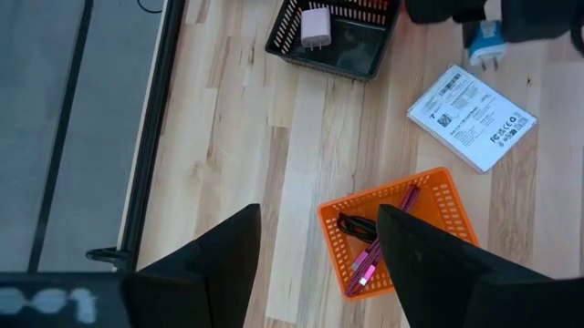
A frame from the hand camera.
the spot at pixel (101, 19) depth (from camera): 1804 millimeters.
the spot at pixel (531, 258) depth estimate: 340 millimeters.
the spot at pixel (375, 220) depth (from camera): 385 millimeters.
